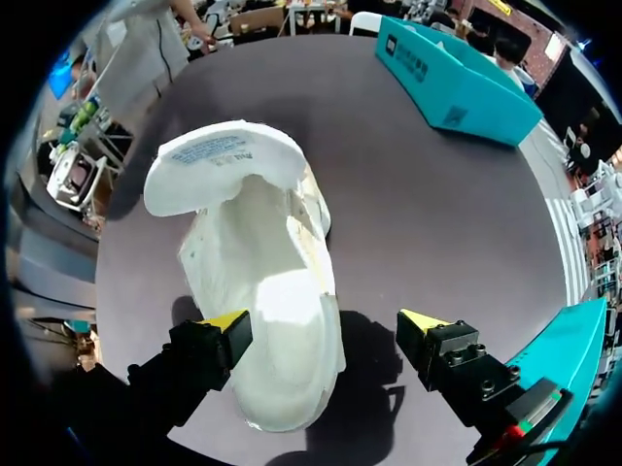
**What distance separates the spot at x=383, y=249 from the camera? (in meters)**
0.22

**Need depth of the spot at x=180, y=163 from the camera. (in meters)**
0.06

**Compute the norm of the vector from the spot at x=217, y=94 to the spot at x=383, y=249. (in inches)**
18

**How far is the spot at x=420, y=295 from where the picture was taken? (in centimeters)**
20

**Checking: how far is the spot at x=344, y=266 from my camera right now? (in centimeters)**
21

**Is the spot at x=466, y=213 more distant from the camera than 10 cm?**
yes

